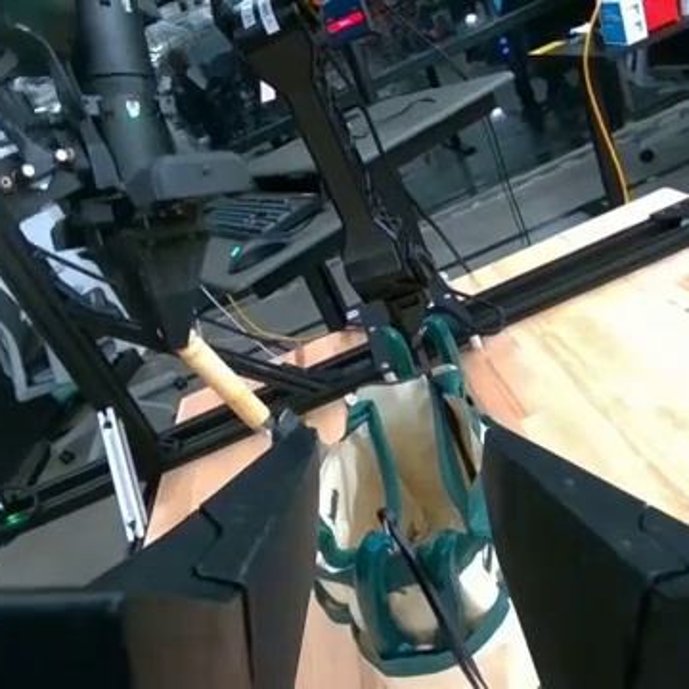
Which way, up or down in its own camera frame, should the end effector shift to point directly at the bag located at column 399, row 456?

down

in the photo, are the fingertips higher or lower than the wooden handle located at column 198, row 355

lower

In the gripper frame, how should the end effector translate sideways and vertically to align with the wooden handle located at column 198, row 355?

left by 11.6 centimeters, down by 9.5 centimeters

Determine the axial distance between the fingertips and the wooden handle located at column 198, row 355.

approximately 29.1 centimeters

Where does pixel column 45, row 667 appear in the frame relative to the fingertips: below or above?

below

